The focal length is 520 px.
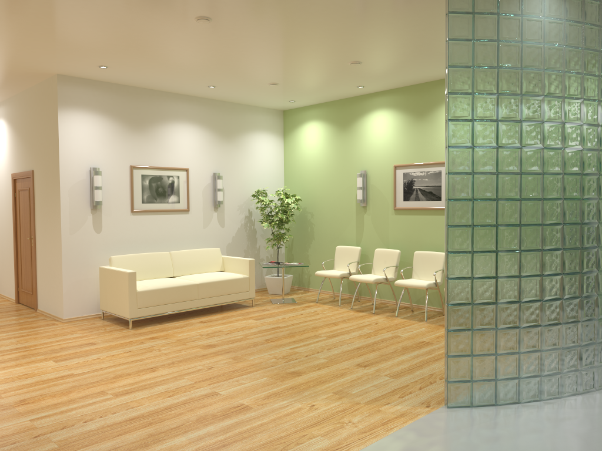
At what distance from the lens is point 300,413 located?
394cm

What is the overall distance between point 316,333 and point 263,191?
3.46 meters

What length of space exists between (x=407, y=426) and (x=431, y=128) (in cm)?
495

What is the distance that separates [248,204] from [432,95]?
12.0 ft

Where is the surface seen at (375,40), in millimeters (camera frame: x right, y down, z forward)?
(812, -2010, 5649)

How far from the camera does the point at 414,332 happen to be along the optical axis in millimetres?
6362

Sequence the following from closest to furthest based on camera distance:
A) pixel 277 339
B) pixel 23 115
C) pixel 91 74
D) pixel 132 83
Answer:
pixel 277 339, pixel 91 74, pixel 132 83, pixel 23 115

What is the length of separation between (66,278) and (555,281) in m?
6.00

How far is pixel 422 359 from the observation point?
5.28m

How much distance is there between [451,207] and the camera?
3.94 m

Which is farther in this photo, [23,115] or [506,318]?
[23,115]

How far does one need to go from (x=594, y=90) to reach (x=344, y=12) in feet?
7.36

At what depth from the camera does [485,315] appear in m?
4.01

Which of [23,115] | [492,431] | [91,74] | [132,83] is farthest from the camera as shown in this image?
[23,115]

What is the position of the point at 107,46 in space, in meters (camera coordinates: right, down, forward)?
(-2.15, -1.99, 5.79)

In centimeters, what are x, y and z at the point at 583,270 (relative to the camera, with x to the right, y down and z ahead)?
(229, 36, 423)

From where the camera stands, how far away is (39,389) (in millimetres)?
4496

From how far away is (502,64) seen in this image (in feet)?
12.9

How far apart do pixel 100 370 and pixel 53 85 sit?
162 inches

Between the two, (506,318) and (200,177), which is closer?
(506,318)

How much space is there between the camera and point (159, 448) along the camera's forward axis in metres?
3.38

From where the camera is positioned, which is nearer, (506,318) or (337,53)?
(506,318)

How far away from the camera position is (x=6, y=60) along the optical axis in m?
6.29
